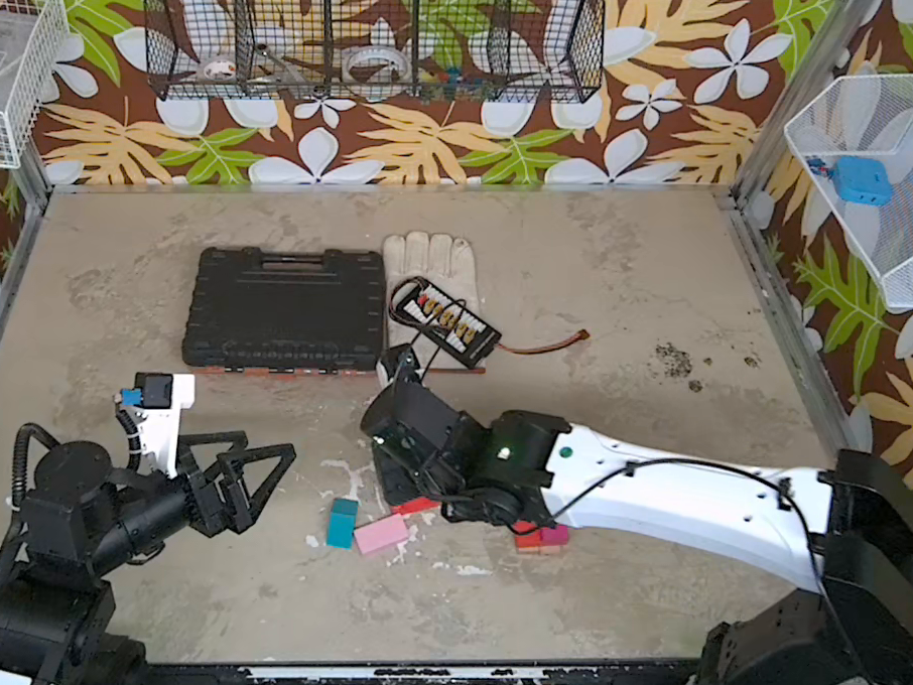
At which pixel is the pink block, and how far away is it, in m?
(386, 532), 0.867 m
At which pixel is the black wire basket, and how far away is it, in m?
(332, 16), 0.982 m
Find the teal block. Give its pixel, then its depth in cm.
(340, 533), 86.9 cm
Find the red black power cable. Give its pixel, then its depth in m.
(583, 334), 1.046 m
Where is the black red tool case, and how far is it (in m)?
(247, 311), 1.012 m
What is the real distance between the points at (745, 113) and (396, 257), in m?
0.590
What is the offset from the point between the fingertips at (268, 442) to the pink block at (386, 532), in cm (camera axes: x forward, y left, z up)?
14.9, -12.1, -14.1
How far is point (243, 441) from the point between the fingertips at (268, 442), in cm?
4.8
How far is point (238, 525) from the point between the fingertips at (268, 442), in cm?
10.7
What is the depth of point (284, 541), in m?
0.873
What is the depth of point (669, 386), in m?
1.000
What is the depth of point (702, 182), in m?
1.263
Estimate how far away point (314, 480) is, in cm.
91.6
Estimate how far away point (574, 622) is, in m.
0.815
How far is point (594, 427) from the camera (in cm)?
96.6
